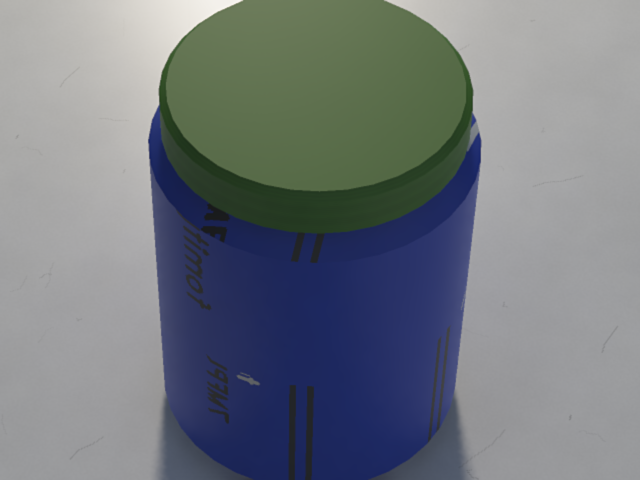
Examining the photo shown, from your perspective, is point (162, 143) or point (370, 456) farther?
point (370, 456)

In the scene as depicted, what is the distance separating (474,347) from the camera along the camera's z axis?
0.58 metres

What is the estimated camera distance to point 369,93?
0.48m

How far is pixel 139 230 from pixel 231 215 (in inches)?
5.84

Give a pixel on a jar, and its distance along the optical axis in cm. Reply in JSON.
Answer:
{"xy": [313, 234], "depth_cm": 46.6}

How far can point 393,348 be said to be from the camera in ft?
1.64

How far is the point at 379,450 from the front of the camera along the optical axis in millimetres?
532

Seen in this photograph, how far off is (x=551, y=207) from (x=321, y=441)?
0.478 ft

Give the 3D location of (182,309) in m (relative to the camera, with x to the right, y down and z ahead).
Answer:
(-0.037, 0.019, 0.506)

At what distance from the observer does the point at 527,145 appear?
0.65 meters

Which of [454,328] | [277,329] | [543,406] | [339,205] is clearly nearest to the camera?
[339,205]

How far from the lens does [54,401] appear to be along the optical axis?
56.5 centimetres

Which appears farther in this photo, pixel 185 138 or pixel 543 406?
pixel 543 406

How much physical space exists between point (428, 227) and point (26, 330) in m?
0.17

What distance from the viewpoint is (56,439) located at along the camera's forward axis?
0.56 m

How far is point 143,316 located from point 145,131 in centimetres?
8.5

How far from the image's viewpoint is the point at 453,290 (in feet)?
1.66

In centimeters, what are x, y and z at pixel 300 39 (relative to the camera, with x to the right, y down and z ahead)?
(-0.5, -5.3, 49.4)
